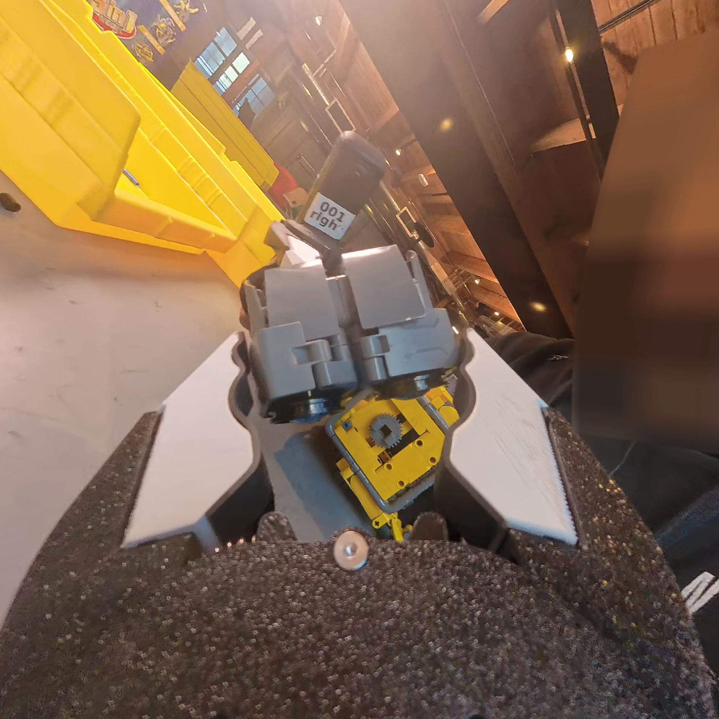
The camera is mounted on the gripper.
Which has the larger depth value, the point at (587, 711) or the point at (512, 513)?
[A] the point at (587, 711)
[B] the point at (512, 513)
Answer: B
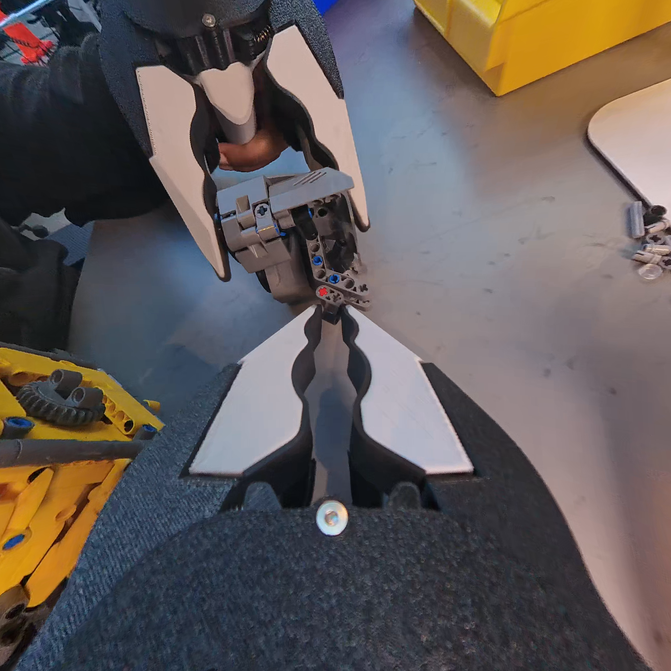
Which has the larger depth value, the point at (237, 245) or the point at (550, 147)?
[A] the point at (237, 245)
[B] the point at (550, 147)
Answer: B
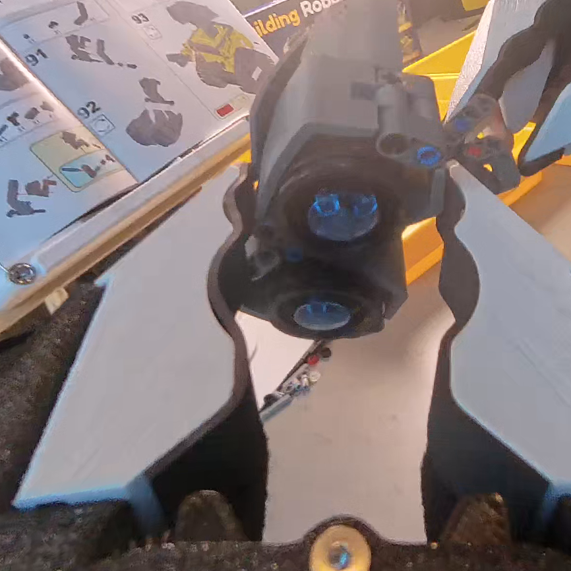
Which has the larger depth value, the point at (450, 415) or the point at (99, 193)?
[A] the point at (450, 415)
[B] the point at (99, 193)
Answer: B
